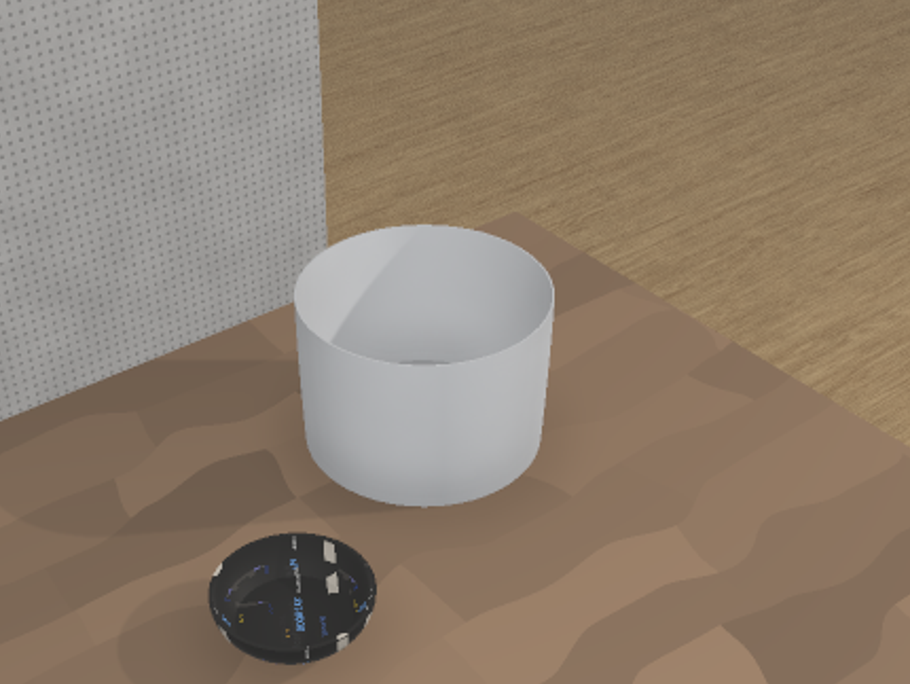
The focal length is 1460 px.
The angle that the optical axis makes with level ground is 35°.
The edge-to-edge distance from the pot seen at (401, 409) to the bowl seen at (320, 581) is 0.075 metres.
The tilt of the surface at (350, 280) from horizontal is 89°.
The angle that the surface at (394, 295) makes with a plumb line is 1°.
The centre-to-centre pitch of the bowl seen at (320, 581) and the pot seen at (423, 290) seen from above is 0.209 metres.
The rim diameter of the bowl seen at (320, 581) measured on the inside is 0.095 metres.
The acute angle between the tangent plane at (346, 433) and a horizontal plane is 88°.
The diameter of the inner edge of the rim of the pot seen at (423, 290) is 0.169 metres.
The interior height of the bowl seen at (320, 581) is 0.023 metres.
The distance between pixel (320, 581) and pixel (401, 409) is 0.119 metres.
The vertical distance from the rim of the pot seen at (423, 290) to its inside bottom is 0.114 metres.
